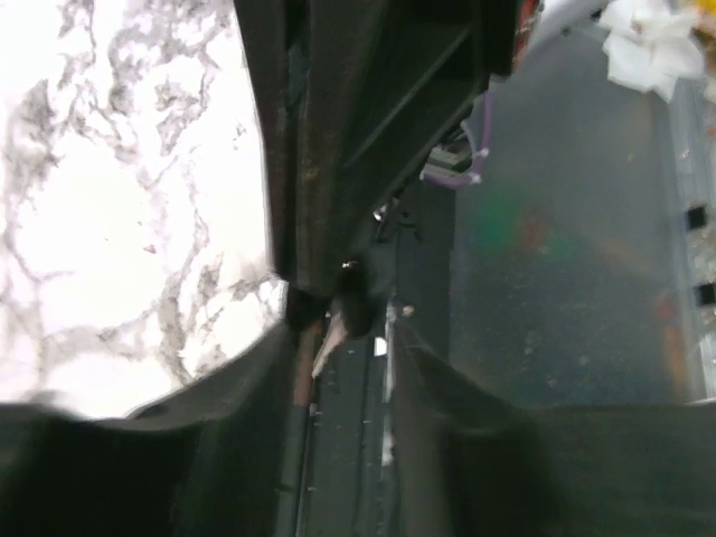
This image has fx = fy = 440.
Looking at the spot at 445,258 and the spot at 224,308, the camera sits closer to the spot at 224,308.
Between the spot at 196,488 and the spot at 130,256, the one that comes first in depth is the spot at 196,488.
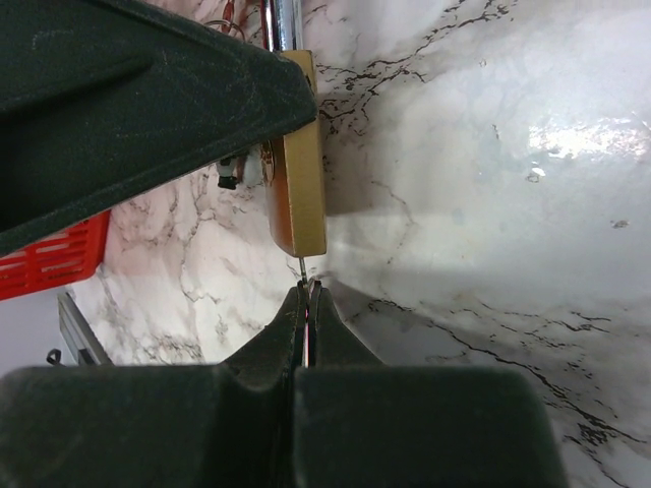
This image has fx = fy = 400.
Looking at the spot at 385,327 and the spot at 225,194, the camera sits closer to the spot at 385,327.
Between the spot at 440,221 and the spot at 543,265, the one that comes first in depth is the spot at 543,265.
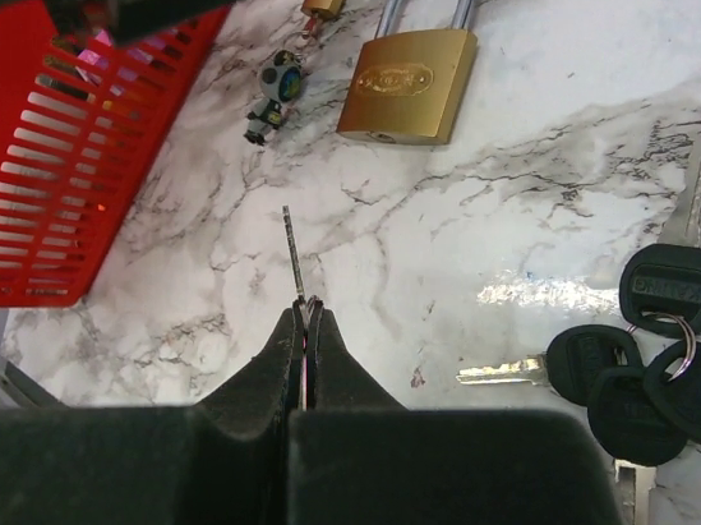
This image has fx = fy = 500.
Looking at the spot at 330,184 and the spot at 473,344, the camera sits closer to the spot at 473,344.
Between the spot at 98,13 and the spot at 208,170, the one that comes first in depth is the spot at 98,13.
